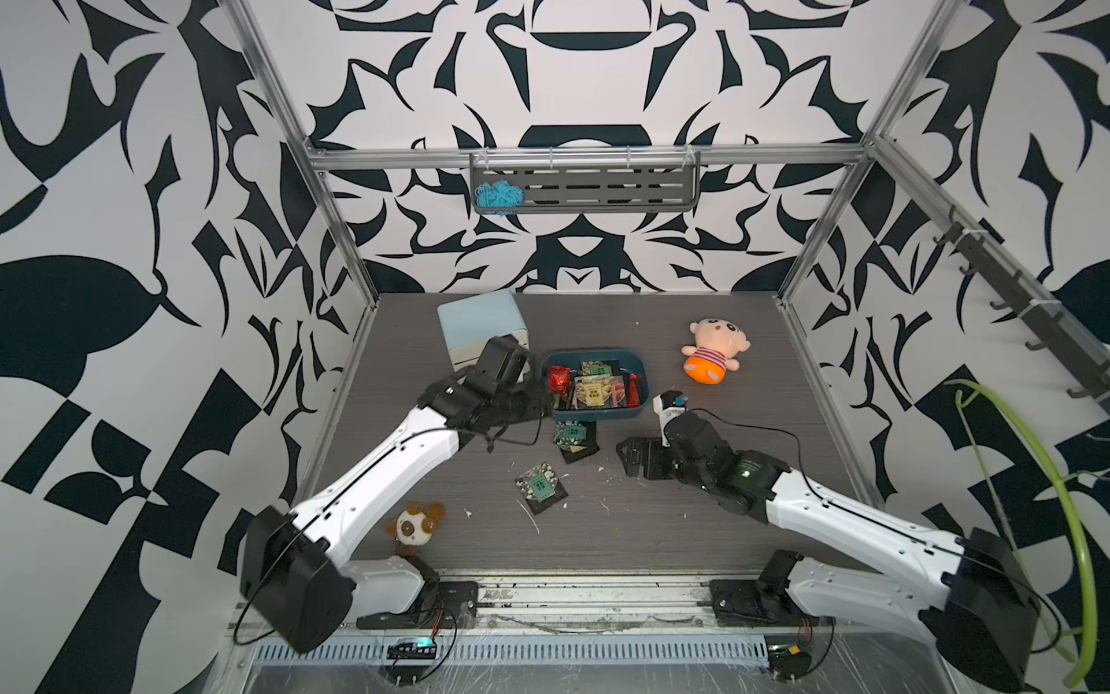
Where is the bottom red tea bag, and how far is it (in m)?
(633, 401), 0.988 m
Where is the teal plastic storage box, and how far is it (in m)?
(578, 383), 0.975 m
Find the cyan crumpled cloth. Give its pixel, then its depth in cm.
(498, 196), 92.1 cm
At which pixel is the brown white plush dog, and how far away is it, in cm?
(413, 528), 80.4 cm
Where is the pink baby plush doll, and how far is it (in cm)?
(718, 342), 102.5 cm
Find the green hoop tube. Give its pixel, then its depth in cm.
(962, 401), 71.7 cm
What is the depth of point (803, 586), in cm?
61.7
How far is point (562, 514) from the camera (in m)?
0.855
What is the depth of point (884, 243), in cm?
90.7
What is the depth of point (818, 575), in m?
0.612
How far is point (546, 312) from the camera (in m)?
1.242
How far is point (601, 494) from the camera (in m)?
0.880
